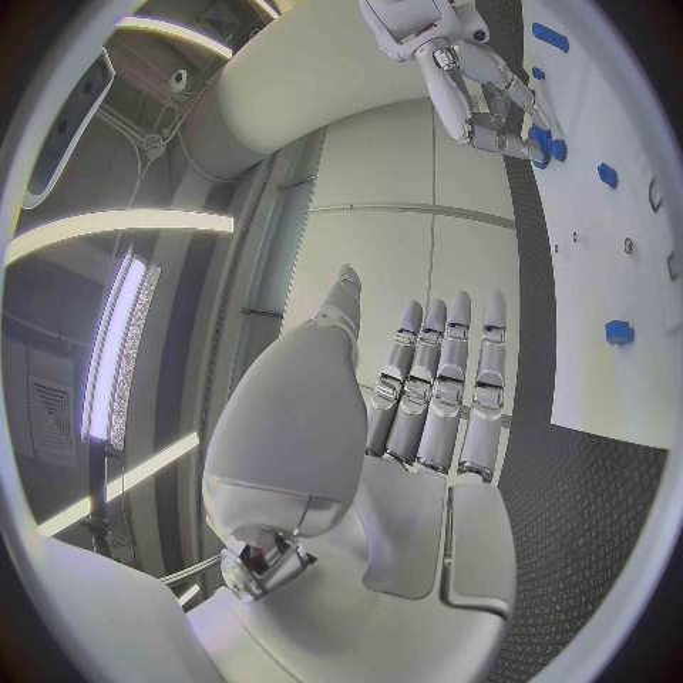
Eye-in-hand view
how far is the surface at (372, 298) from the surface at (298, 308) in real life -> about 0.500 m
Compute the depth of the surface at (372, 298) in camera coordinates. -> about 1.048 m
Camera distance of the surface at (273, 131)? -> about 1.122 m
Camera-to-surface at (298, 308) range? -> about 1.256 m
